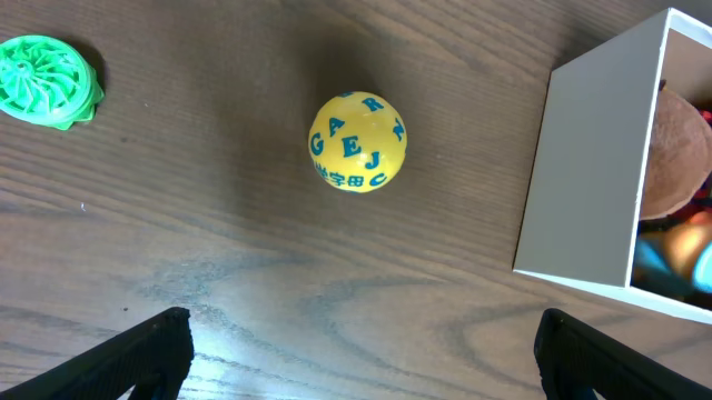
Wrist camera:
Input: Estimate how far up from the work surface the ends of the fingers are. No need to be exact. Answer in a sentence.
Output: I'd estimate 173 mm.
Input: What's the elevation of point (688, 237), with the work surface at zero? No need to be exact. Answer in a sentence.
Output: Its height is 60 mm.
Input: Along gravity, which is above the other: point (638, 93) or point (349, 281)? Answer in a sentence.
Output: Point (638, 93) is higher.
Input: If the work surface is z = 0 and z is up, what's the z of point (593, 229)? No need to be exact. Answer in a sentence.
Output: It's 76 mm up.
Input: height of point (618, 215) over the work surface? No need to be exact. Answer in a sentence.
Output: It's 93 mm up.
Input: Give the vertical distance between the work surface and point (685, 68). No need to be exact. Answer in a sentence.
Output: It's 78 mm up.
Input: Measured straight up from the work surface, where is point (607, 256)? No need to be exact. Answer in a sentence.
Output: Its height is 90 mm.
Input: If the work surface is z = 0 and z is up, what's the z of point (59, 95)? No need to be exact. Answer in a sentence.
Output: It's 24 mm up.
